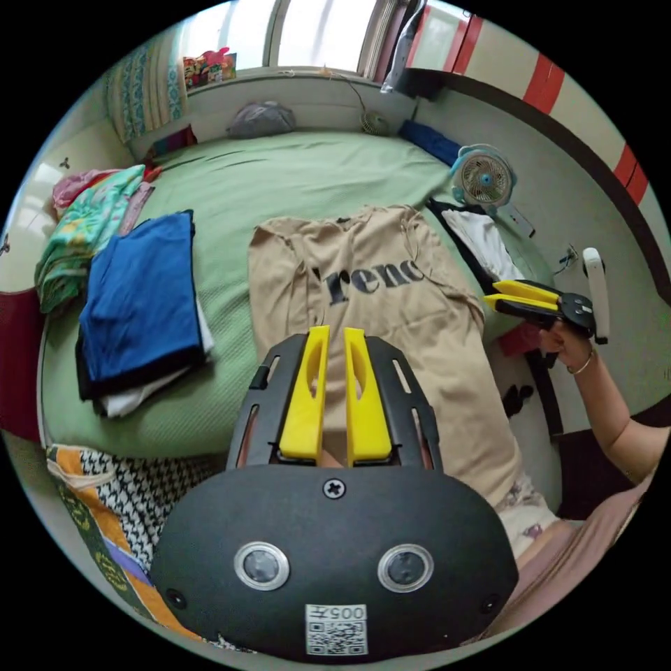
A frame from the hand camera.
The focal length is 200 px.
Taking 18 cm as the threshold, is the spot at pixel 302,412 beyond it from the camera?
No

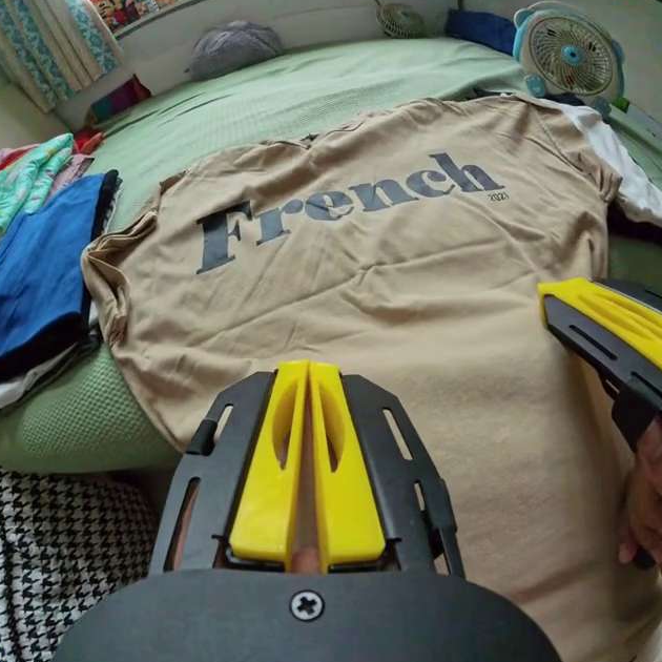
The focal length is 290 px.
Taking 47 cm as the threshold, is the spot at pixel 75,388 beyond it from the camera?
No

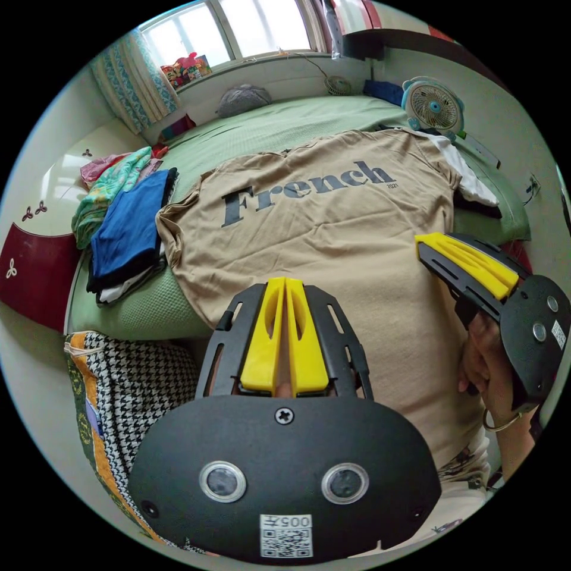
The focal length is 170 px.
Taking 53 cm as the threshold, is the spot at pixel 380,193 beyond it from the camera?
No

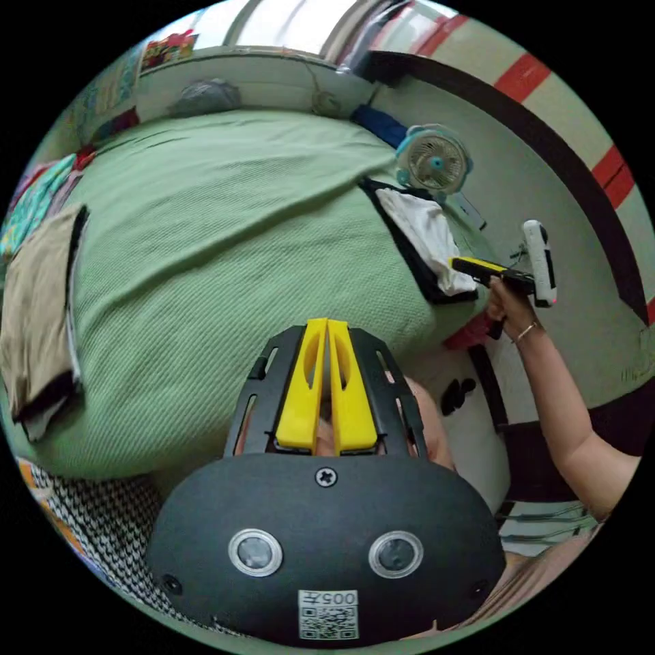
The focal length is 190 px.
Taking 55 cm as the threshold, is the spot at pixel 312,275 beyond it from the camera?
No

